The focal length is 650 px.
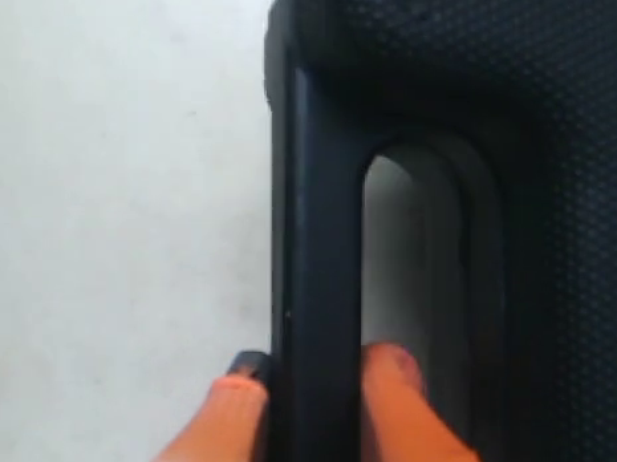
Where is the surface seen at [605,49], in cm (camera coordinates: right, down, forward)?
(4.5, -2.8, 9.9)

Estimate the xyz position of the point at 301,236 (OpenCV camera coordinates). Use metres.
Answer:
(-0.001, 0.001, 0.098)

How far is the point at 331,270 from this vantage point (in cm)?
9.9

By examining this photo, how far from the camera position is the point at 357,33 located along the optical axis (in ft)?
0.30

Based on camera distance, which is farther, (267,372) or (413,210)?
(413,210)

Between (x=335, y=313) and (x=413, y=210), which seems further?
(x=413, y=210)

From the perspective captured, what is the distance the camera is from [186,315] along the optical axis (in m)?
0.21

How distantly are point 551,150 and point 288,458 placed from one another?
0.200ft

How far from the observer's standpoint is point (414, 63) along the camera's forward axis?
0.09 metres

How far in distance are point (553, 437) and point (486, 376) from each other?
0.047ft

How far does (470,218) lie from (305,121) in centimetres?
3.5

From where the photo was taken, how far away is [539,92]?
0.318ft

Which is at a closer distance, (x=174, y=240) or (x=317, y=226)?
(x=317, y=226)

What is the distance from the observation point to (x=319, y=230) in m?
0.10

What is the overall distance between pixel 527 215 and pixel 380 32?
0.04 m

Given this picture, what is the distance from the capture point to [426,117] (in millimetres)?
102

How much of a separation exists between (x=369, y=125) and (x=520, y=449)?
56 millimetres

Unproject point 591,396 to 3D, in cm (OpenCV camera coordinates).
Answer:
(4.2, 2.5, 9.8)

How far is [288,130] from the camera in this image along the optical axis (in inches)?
3.89

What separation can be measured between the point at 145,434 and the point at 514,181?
15.4 cm

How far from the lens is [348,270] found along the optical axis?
0.10 metres
